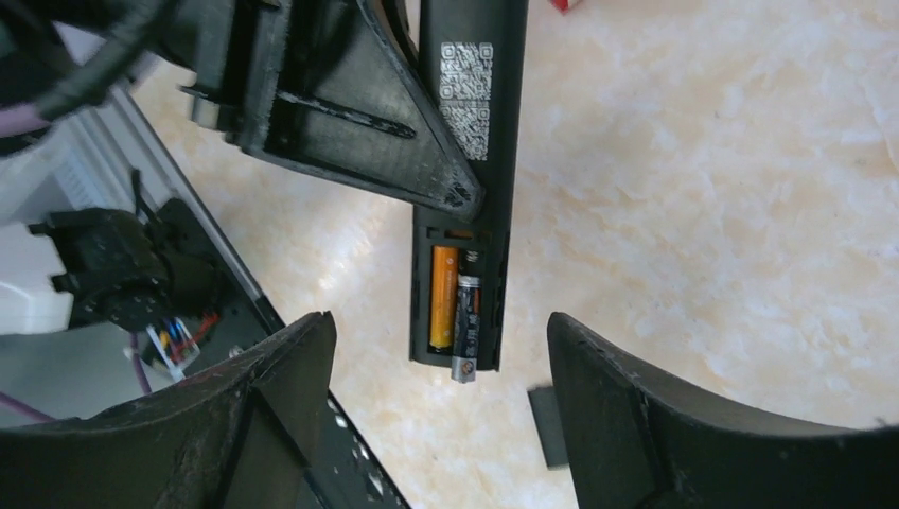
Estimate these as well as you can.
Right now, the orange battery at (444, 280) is 3 cm from the gripper tips.
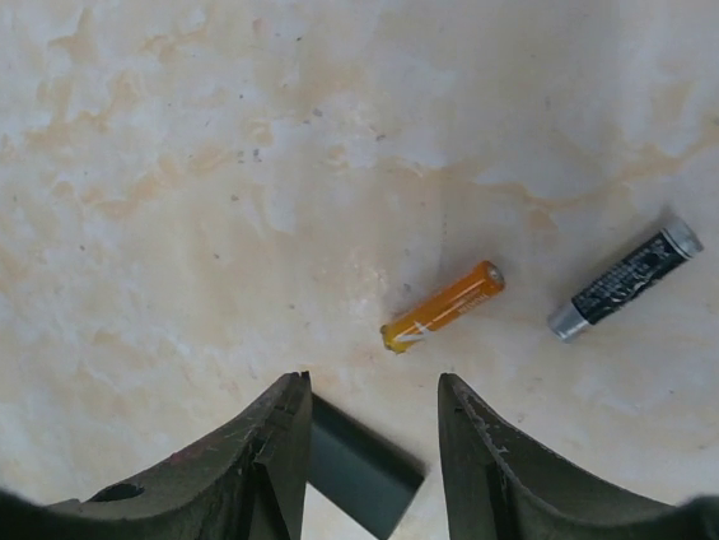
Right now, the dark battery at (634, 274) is 7 cm from the gripper tips.
